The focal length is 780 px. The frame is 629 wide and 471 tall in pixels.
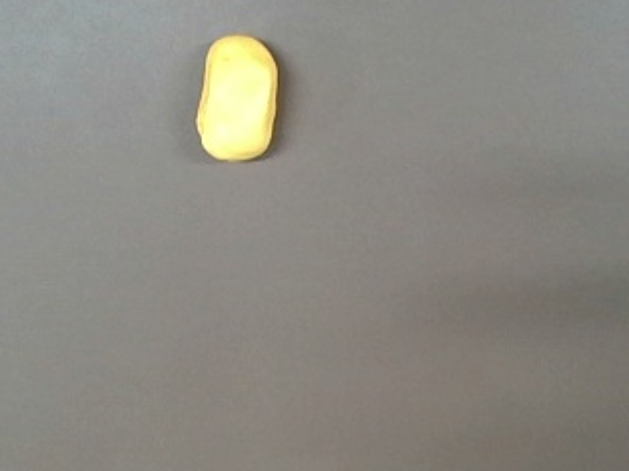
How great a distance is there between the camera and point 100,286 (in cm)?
65.5

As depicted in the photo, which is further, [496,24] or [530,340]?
[530,340]

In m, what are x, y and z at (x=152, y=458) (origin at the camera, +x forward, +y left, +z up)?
(0.681, 0.143, -0.198)

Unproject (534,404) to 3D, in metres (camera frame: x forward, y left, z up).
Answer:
(0.651, -0.188, -0.144)

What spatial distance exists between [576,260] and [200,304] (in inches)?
12.29

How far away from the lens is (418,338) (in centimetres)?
64.6

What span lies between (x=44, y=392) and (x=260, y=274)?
22.0 centimetres

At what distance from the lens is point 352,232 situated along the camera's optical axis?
633 millimetres

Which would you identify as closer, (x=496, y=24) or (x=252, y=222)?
(x=496, y=24)

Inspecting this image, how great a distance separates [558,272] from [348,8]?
0.269 metres

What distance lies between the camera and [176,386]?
2.189ft

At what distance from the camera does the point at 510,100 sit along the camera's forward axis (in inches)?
23.90

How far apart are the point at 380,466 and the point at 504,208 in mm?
248

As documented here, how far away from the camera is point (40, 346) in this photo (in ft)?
2.190

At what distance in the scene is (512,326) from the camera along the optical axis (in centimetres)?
64.0

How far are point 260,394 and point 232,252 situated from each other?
0.126 metres

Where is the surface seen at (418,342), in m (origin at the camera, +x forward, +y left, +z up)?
(0.647, -0.088, -0.090)

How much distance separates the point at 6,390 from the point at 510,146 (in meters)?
0.476

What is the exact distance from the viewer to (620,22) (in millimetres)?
591

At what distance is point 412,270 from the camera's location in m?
0.636
